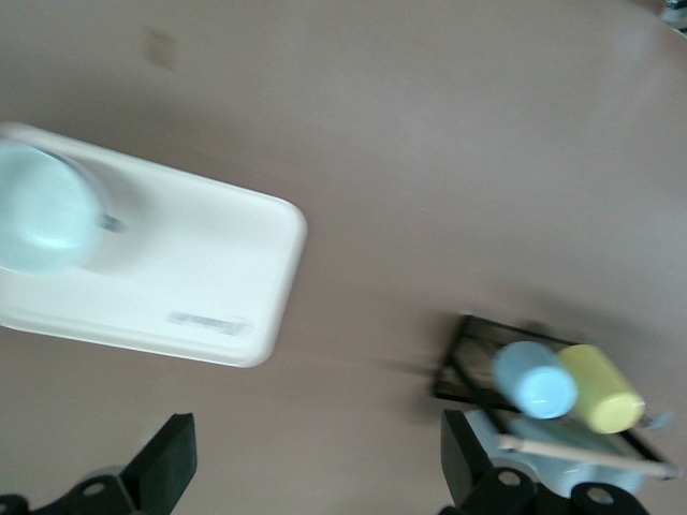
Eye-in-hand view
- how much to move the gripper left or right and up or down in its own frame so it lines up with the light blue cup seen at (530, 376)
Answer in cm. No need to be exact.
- Right by 21 centimeters and down by 8 centimeters
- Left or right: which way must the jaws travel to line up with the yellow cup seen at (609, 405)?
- Right
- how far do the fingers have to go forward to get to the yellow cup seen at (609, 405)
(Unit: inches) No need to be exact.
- 11 inches
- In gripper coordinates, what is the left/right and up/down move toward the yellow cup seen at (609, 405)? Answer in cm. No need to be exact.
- Right by 29 centimeters and down by 12 centimeters
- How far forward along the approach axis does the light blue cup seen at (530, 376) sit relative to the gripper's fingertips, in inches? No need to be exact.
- 11 inches
